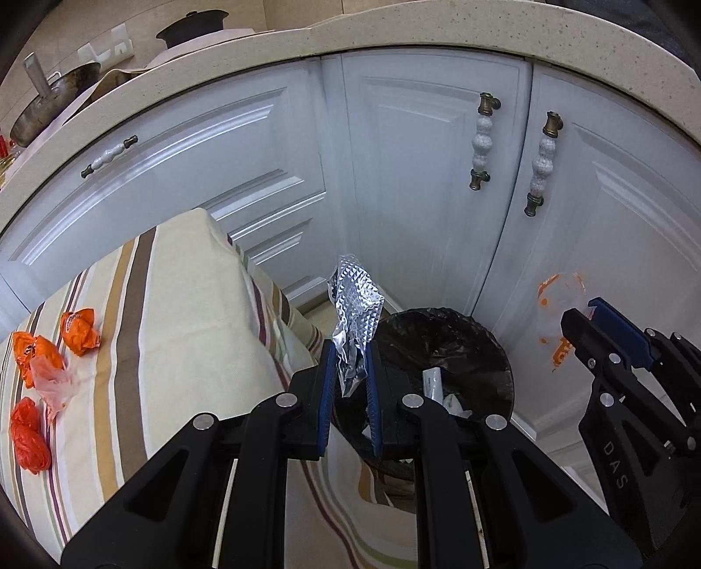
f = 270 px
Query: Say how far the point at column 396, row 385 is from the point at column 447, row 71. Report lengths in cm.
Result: 33.9
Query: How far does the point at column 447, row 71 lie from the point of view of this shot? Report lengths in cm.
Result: 23.4
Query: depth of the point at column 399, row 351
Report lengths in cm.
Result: 43.7
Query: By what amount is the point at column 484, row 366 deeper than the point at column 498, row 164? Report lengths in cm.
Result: 13.1
